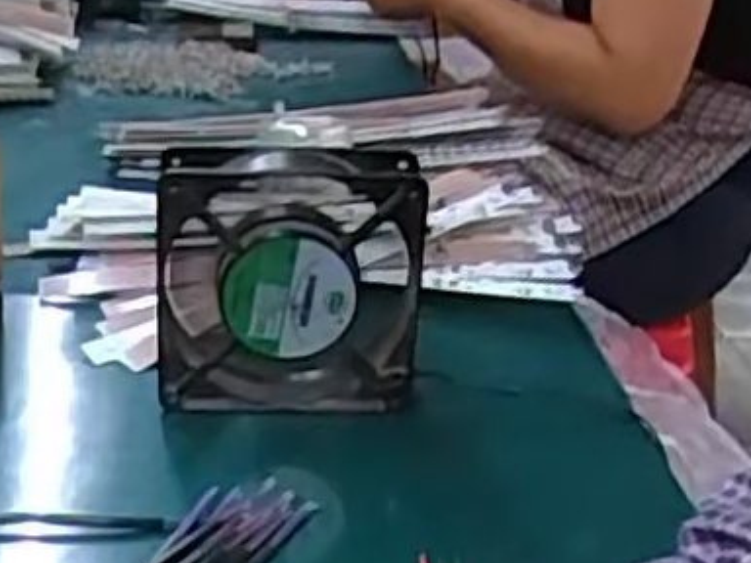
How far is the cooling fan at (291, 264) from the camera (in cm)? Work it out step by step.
Endpoints: (154, 276), (423, 276)
Real size: about 12.6 cm
Apparent size = 423 - 154 = 269 px
Focal length: about 1270 px
Distance from the camera = focal length * real size / apparent size = 1270 * 12.6 / 269 = 59.5 cm
